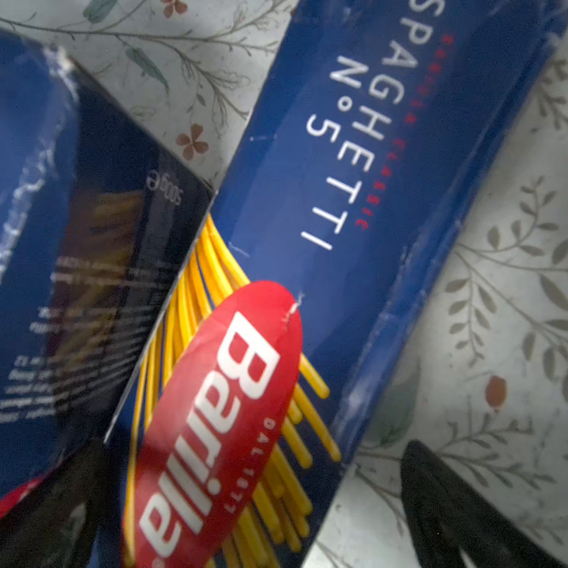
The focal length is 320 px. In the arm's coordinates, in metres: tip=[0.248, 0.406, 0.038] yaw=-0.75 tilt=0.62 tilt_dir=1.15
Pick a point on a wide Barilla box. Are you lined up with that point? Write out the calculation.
Wide Barilla box: pixel (11, 217)
Spot straight below the gripper: (251, 459)
Gap right in the image ≈ -0.035 m
Gap up in the image ≈ 0.057 m
Image right, in the arm's axes = (cos(yaw), sin(yaw)) = (cos(-0.75), sin(-0.75)) = (0.732, -0.682)
Image up, in the arm's axes = (-sin(yaw), cos(yaw)) = (0.682, 0.732)
Move = gap right × image right + gap up × image up = -0.035 × (0.732, -0.682) + 0.057 × (0.682, 0.732) = (0.013, 0.066) m
New position = tip + move = (0.248, 0.406) + (0.013, 0.066) = (0.261, 0.472) m
Length of the move = √(0.013² + 0.066²) = 0.067 m
Lined up (within 0.02 m)? 0.067 ≥ 0.02, so no
